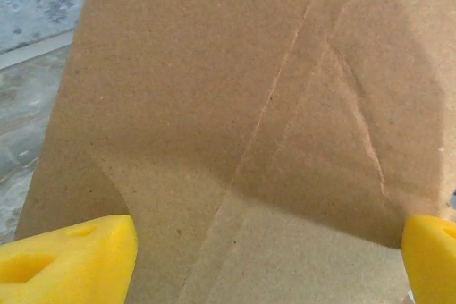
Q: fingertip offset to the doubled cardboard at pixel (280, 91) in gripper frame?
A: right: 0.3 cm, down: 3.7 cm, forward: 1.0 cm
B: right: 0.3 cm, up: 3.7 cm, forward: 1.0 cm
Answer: B
